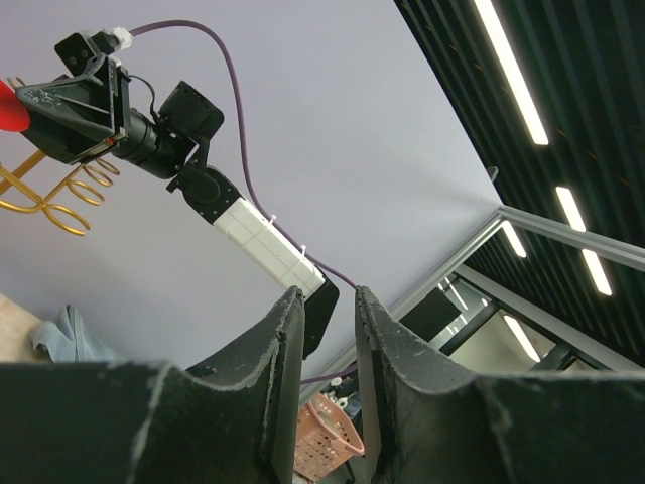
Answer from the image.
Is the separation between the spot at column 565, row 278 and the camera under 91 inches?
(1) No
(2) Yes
1
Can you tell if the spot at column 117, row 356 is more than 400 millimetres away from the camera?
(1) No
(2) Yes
2
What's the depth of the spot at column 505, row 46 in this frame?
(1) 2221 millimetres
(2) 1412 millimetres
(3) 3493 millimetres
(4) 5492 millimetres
1
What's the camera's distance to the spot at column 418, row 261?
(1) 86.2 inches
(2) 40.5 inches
2
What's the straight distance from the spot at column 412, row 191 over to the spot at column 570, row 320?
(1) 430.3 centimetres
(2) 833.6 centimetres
1
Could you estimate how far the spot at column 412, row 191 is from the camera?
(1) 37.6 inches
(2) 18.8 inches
1
